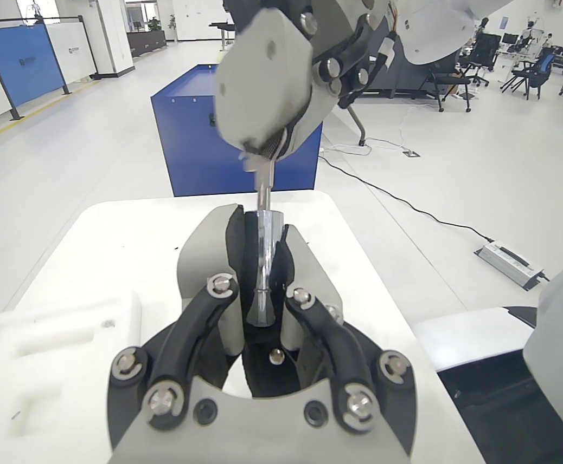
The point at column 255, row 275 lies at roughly 0.107 metres from the camera.
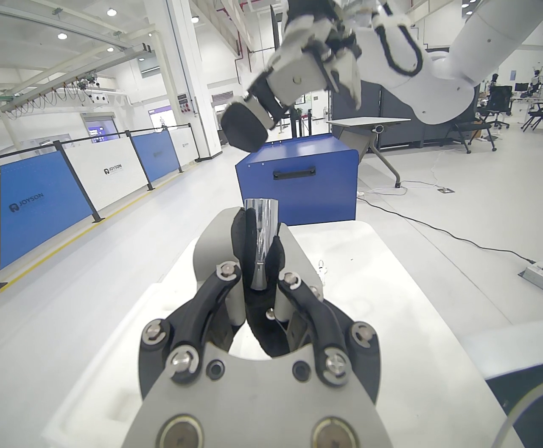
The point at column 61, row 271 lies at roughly 1.889 metres from the camera.
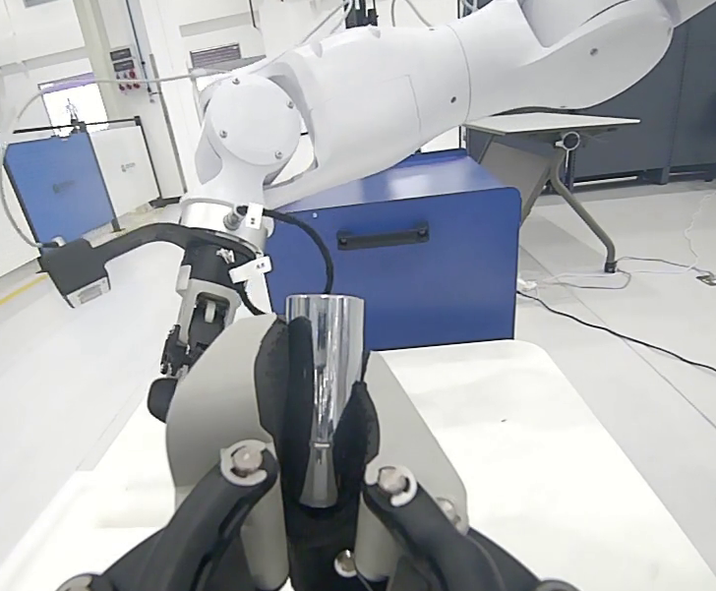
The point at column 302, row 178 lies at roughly 0.407 metres from the camera.
